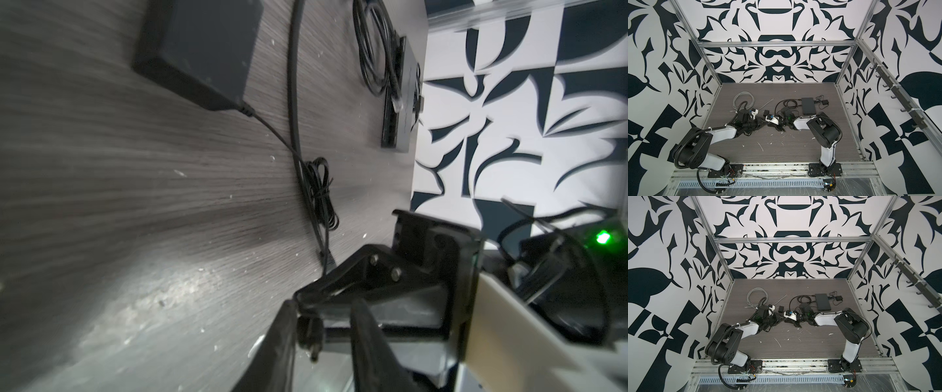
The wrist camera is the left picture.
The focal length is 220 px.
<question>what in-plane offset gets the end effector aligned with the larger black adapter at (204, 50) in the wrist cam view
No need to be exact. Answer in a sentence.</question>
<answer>For a straight-on approach to the larger black adapter at (204, 50), shift the end effector 4 cm left and 9 cm up.</answer>
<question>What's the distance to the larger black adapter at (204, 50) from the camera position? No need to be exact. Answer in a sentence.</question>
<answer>The distance from the camera to the larger black adapter at (204, 50) is 8 cm.</answer>
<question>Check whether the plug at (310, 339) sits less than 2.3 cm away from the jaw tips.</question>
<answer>yes</answer>
